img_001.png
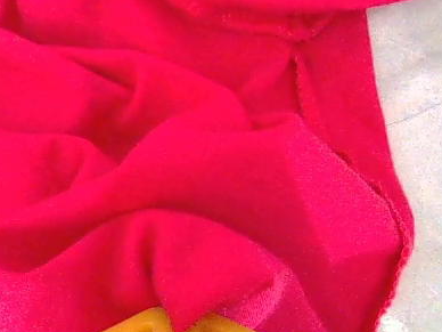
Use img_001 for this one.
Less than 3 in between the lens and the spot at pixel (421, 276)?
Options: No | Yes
No

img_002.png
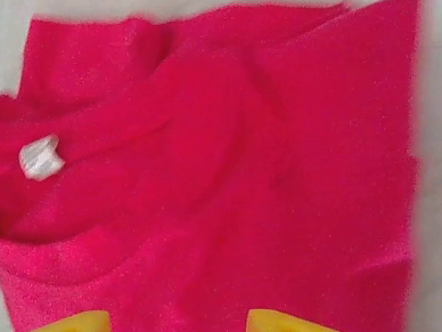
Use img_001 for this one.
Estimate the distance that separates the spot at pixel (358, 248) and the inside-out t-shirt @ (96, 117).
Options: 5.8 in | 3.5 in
3.5 in

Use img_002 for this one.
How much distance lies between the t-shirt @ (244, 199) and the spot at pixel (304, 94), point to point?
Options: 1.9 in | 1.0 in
1.9 in

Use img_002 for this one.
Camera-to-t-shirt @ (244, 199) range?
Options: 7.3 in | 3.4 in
7.3 in

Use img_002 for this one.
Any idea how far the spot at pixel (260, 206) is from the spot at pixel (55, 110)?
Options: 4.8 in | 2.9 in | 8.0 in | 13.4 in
4.8 in

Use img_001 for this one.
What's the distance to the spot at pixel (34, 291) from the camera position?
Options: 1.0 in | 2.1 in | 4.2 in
4.2 in

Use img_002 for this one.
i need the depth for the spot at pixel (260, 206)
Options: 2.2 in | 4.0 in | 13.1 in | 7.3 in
7.3 in

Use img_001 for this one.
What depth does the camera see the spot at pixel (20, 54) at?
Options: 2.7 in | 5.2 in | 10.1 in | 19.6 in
5.2 in

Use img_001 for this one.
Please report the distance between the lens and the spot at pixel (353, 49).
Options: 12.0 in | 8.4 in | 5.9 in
5.9 in

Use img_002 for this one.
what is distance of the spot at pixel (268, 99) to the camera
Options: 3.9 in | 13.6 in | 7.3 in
7.3 in

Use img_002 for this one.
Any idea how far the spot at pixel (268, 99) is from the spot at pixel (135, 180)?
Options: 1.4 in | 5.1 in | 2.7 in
2.7 in

